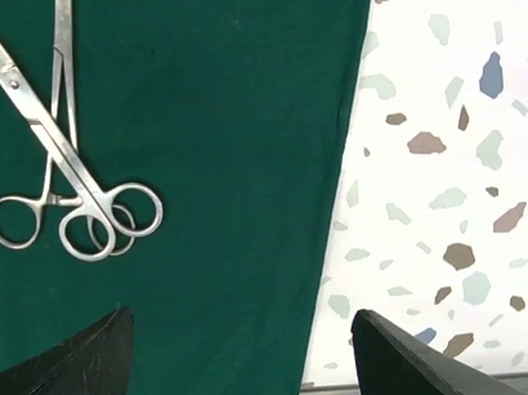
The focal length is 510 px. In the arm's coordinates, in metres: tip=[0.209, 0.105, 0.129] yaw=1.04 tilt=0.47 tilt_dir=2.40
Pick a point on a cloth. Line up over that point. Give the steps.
Cloth: pixel (218, 57)
Where the gripper would land: (219, 202)
Offset right in the image: about 0.001 m
Offset up in the image: about 0.069 m
Image right, in the arm's axes = (cos(yaw), sin(yaw)) = (cos(1.04), sin(1.04)) = (0.506, 0.862)
Image up, in the arm's axes = (-sin(yaw), cos(yaw)) = (-0.862, 0.506)
Move = offset right * image right + offset up * image up = 0.001 * (0.506, 0.862) + 0.069 * (-0.862, 0.506) = (-0.059, 0.036) m
Goal = tip + move = (0.209, 0.105) + (-0.059, 0.036) = (0.150, 0.141) m
Distance to move = sqrt((-0.059)^2 + 0.036^2) = 0.069 m
Lined up before the move (within 0.02 m)? 0.069 >= 0.02, so no
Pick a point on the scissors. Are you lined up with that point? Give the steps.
Scissors: pixel (92, 202)
Where the gripper would land: (219, 202)
Offset right in the image: about -0.062 m
Offset up in the image: about 0.003 m
Image right, in the arm's axes = (cos(yaw), sin(yaw)) = (cos(1.04), sin(1.04)) = (0.506, 0.862)
Image up, in the arm's axes = (-sin(yaw), cos(yaw)) = (-0.862, 0.506)
Move = offset right * image right + offset up * image up = -0.062 * (0.506, 0.862) + 0.003 * (-0.862, 0.506) = (-0.034, -0.052) m
Goal = tip + move = (0.209, 0.105) + (-0.034, -0.052) = (0.175, 0.053) m
Distance to move = sqrt((-0.034)^2 + (-0.052)^2) = 0.062 m
Lined up (within 0.02 m)? 0.062 >= 0.02, so no
